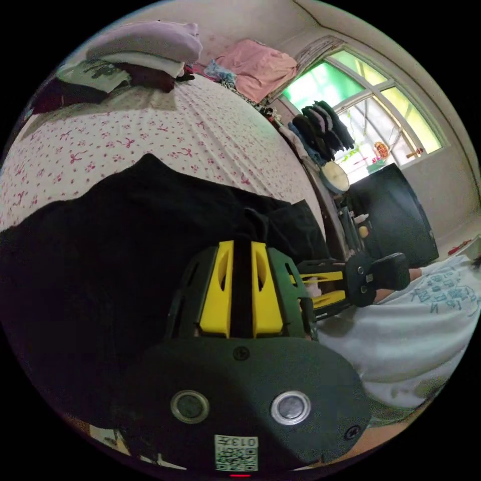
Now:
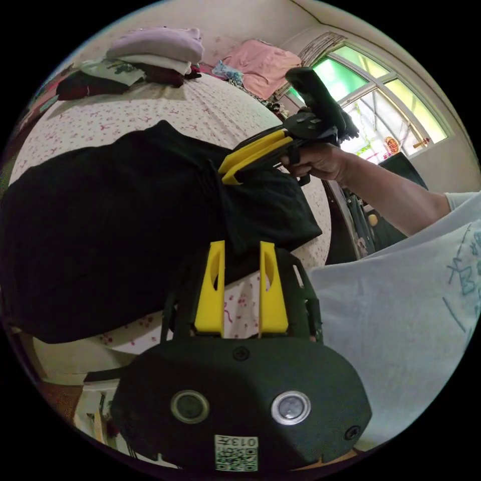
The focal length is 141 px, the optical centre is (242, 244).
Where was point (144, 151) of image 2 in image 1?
[128, 211]
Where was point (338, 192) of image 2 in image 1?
[330, 203]
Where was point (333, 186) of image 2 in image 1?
[325, 197]
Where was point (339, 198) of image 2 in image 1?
[331, 210]
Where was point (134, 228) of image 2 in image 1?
[144, 329]
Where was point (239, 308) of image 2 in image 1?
hidden
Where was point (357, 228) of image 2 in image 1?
[348, 240]
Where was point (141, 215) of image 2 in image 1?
[148, 313]
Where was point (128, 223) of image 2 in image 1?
[136, 325]
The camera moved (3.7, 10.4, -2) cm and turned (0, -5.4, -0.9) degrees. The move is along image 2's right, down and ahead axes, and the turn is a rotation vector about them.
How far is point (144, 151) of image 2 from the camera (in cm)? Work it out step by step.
In image 1: (128, 211)
Lens distortion: too large to triangulate
Depth: about 15.6 cm
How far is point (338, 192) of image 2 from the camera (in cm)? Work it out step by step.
In image 1: (330, 203)
Lens distortion: too large to triangulate
Depth: about 87.7 cm
